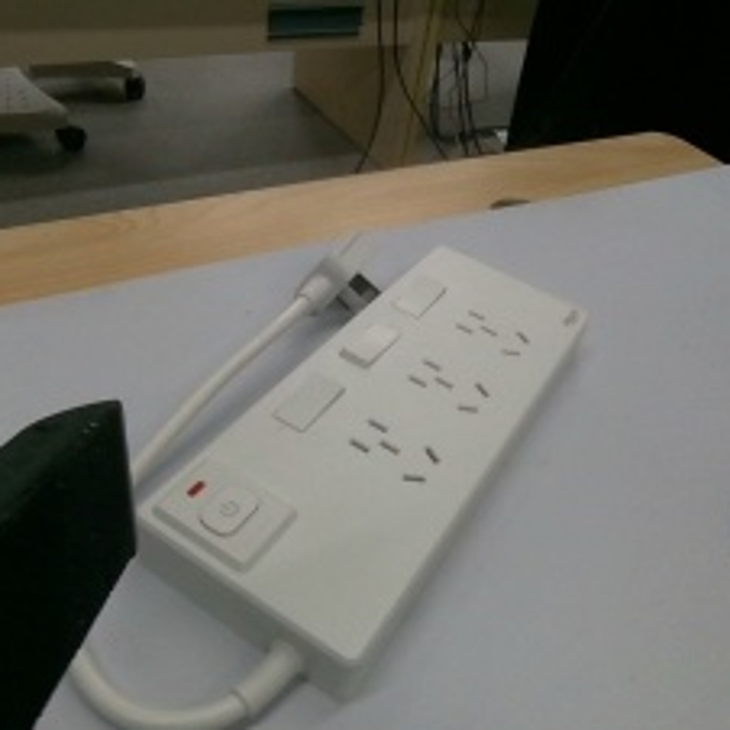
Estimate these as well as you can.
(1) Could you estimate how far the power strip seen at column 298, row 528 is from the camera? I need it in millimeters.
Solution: About 226 mm
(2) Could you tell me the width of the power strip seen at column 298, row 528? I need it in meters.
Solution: About 0.084 m
